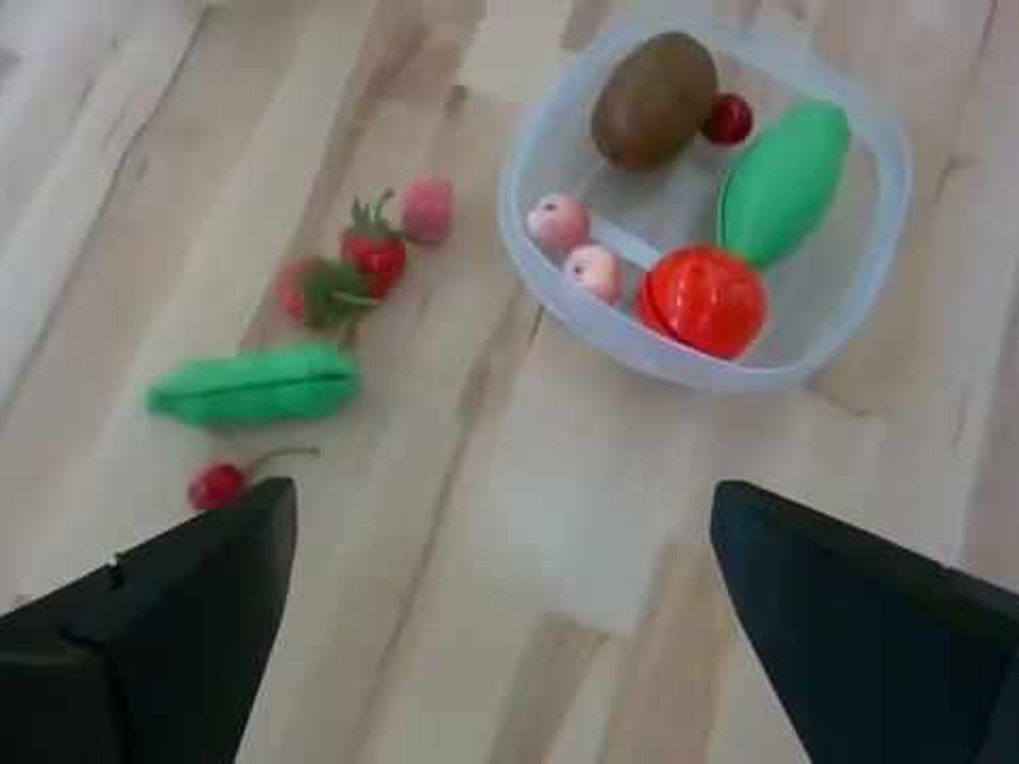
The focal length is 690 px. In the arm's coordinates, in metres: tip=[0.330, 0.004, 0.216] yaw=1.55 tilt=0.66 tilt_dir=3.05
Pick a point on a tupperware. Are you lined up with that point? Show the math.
Tupperware: pixel (758, 376)
Spot straight below the gripper: (447, 576)
Gap right in the image: about 0.123 m
Gap up in the image: about 0.074 m
Image right, in the arm's axes = (cos(yaw), sin(yaw)) = (cos(1.55), sin(1.55)) = (0.021, 1.000)
Image up, in the arm's axes = (-sin(yaw), cos(yaw)) = (-1.000, 0.021)
Move = gap right * image right + gap up * image up = 0.123 * (0.021, 1.000) + 0.074 * (-1.000, 0.021) = (-0.071, 0.125) m
Target = tip + move = (0.330, 0.004) + (-0.071, 0.125) = (0.259, 0.129) m
Length of the move = sqrt((-0.071)^2 + 0.125^2) = 0.144 m
Lined up (within 0.02 m)? 0.144 >= 0.02, so no
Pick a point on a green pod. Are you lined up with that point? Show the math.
Green pod: pixel (253, 387)
Spot straight below the gripper: (447, 576)
Gap right in the image: about -0.085 m
Gap up in the image: about 0.077 m
Image right, in the arm's axes = (cos(yaw), sin(yaw)) = (cos(1.55), sin(1.55)) = (0.021, 1.000)
Image up, in the arm's axes = (-sin(yaw), cos(yaw)) = (-1.000, 0.021)
Move = gap right * image right + gap up * image up = -0.085 * (0.021, 1.000) + 0.077 * (-1.000, 0.021) = (-0.079, -0.083) m
Target = tip + move = (0.330, 0.004) + (-0.079, -0.083) = (0.251, -0.079) m
Length of the move = sqrt((-0.079)^2 + (-0.083)^2) = 0.115 m
Lined up (within 0.02 m)? 0.115 >= 0.02, so no
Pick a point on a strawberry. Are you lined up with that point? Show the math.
Strawberry: pixel (378, 255)
Spot straight below the gripper: (447, 576)
Gap right in the image: about -0.032 m
Gap up in the image: about 0.138 m
Image right, in the arm's axes = (cos(yaw), sin(yaw)) = (cos(1.55), sin(1.55)) = (0.021, 1.000)
Image up, in the arm's axes = (-sin(yaw), cos(yaw)) = (-1.000, 0.021)
Move = gap right * image right + gap up * image up = -0.032 * (0.021, 1.000) + 0.138 * (-1.000, 0.021) = (-0.139, -0.029) m
Target = tip + move = (0.330, 0.004) + (-0.139, -0.029) = (0.191, -0.025) m
Length of the move = sqrt((-0.139)^2 + (-0.029)^2) = 0.142 m
Lined up (within 0.02 m)? 0.142 >= 0.02, so no
